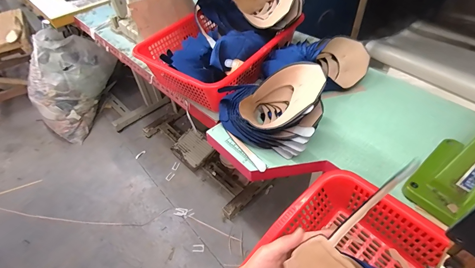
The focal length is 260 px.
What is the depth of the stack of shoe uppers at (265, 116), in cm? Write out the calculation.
Opposite edges: (219, 110), (323, 110)
Physical size ≈ 22.0 cm
Size in pixels = 323 - 219 = 104 px
Distance = focal length * physical size / size in pixels = 260 * 22.0 / 104 = 55.0 cm
